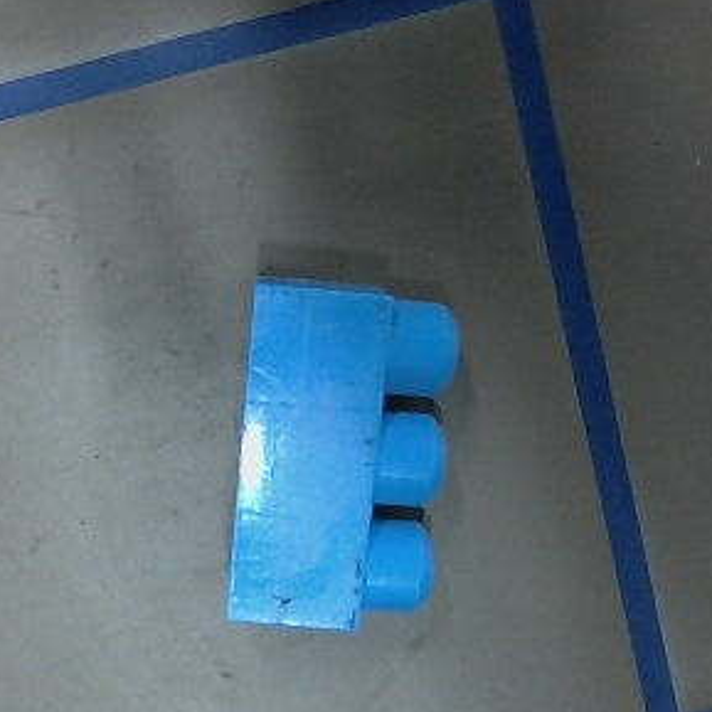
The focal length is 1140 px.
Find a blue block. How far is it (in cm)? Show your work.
Position in the image: (336, 348)
Opposite edges: (329, 626), (359, 290)
Size in the image = sqrt((359 - 329)**2 + (626 - 290)**2) = 337 px
True size ~ 9.4 cm
Depth = focal length * true size / size in the image = 1140 * 9.4 / 337 = 31.8 cm
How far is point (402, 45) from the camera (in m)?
0.323
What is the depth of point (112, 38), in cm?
32.0
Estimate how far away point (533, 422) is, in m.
0.342
